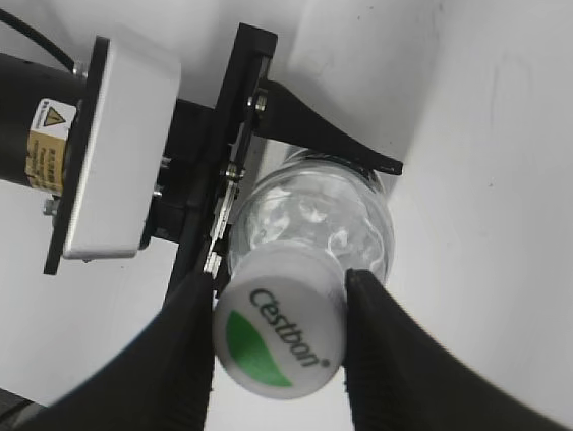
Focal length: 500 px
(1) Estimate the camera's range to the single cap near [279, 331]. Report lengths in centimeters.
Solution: Approx. 11.5cm.
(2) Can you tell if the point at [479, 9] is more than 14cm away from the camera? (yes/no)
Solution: Yes.
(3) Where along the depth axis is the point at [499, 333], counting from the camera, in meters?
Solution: Approx. 0.290m.
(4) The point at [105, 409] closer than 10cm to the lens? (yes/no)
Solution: Yes.
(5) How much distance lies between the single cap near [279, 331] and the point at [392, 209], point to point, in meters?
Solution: Approx. 0.179m.
